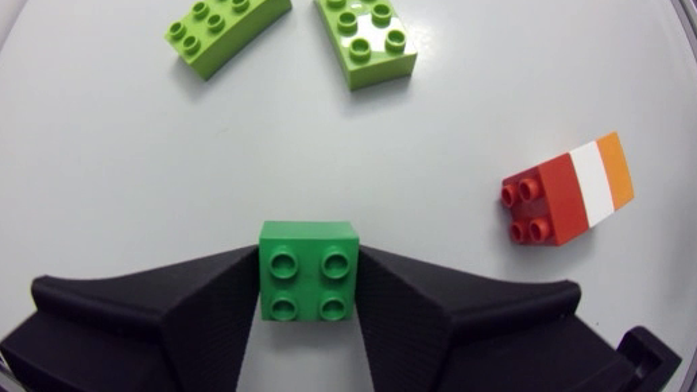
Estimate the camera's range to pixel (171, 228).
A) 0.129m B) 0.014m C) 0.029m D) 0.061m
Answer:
A
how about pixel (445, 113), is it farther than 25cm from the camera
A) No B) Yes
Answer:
A
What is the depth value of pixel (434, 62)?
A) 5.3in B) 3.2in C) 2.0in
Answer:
A
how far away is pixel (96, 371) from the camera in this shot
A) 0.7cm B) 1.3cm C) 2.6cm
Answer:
C
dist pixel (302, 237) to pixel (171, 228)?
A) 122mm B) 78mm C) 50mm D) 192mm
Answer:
B
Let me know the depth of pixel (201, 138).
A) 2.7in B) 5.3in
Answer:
B
